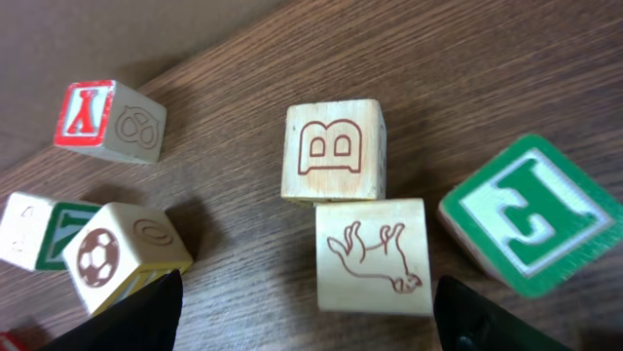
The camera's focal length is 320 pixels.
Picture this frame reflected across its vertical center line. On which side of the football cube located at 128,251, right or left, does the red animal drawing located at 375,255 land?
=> left
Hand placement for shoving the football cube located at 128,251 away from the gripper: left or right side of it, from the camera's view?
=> right
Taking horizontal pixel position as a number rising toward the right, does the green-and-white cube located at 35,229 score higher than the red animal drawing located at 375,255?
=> no
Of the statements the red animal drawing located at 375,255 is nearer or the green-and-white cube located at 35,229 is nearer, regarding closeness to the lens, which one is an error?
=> the green-and-white cube is nearer
